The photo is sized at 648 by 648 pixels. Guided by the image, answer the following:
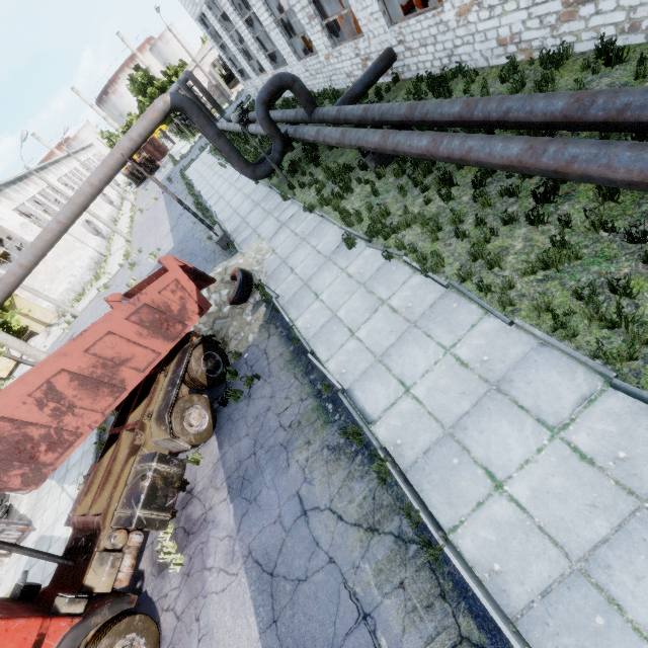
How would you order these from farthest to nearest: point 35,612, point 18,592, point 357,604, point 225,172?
point 225,172 → point 18,592 → point 35,612 → point 357,604

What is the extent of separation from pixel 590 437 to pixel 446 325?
2.69 metres

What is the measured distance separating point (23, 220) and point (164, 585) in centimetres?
3489

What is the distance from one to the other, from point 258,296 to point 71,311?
83.2 feet

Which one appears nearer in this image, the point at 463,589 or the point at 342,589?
the point at 463,589

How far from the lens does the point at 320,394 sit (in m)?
7.07

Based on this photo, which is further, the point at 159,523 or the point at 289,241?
the point at 289,241

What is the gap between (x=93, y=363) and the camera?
21.3 ft

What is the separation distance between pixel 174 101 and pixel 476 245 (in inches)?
466

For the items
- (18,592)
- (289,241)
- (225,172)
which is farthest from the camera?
(225,172)

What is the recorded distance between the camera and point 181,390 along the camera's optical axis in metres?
8.79

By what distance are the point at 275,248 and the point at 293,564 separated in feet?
31.5

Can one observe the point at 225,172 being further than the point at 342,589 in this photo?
Yes

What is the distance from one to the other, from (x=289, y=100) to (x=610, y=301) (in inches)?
915

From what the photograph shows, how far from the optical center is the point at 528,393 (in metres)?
4.67

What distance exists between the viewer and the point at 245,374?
27.9ft

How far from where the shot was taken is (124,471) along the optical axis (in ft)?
23.3

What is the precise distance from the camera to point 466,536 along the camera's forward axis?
4285 mm

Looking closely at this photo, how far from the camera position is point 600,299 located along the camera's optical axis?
188 inches

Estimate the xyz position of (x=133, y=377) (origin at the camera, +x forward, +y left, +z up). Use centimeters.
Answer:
(705, 415, -116)

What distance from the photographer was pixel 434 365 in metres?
5.82

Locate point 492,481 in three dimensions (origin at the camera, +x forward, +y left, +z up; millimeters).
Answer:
(4422, -2301, -2149)

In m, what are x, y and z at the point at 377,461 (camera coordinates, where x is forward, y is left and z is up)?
(5.23, -0.86, -2.22)
